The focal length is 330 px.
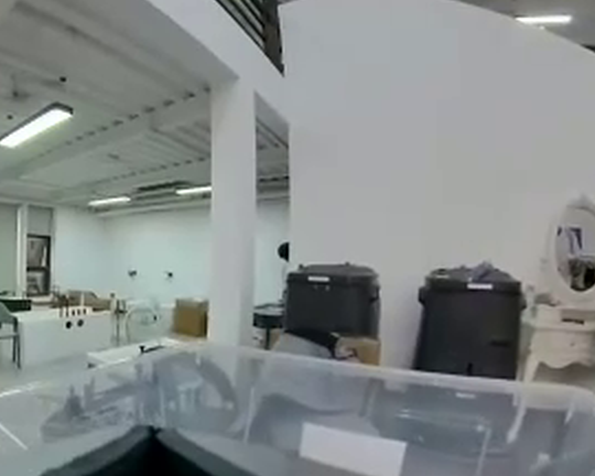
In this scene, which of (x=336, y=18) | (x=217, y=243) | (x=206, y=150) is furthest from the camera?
(x=206, y=150)

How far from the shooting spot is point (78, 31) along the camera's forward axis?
1639 mm

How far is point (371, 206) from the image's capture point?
2.77 meters

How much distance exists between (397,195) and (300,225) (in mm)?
798

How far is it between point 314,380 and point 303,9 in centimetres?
350.1

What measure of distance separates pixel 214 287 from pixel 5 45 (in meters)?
2.21

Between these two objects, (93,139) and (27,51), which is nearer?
(27,51)

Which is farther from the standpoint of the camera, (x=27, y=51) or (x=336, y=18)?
(x=336, y=18)

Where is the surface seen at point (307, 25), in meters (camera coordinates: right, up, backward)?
(0.217, 1.974, -3.028)

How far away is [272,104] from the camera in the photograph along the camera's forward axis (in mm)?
2692

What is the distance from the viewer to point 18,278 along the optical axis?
4038 millimetres

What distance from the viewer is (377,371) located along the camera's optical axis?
48.4 cm

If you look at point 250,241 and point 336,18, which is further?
point 336,18

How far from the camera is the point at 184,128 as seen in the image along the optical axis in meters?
3.44

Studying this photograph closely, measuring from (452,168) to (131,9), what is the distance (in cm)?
237.1

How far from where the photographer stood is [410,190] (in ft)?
8.85

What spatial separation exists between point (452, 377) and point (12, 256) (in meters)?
5.99

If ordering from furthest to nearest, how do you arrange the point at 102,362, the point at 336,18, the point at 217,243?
the point at 336,18 > the point at 217,243 > the point at 102,362

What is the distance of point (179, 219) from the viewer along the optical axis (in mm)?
5426

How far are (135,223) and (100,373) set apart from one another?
221.57 inches

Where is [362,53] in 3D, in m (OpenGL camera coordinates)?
(0.633, 1.543, -2.864)

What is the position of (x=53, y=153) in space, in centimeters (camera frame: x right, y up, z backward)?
(-292.0, 117.1, -334.0)

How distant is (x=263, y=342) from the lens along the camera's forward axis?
341.8 centimetres
